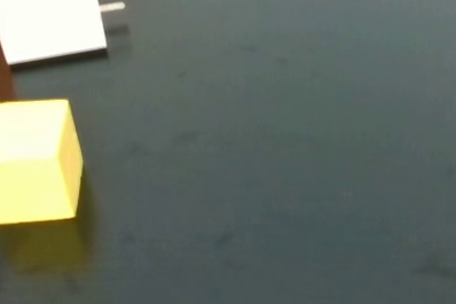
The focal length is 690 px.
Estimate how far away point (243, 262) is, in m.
0.285
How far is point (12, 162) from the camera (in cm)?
27.6
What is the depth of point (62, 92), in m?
0.367
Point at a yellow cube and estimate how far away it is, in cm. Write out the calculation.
Pixel: (22, 157)
Endpoints: (18, 101), (27, 221)
Span in the image = √((27 - 18)² + (221 - 101)²) = 120 px
True span ≈ 5.1 cm
Depth = focal length × true span / span in the image = 690 × 5.1 / 120 = 29.3 cm
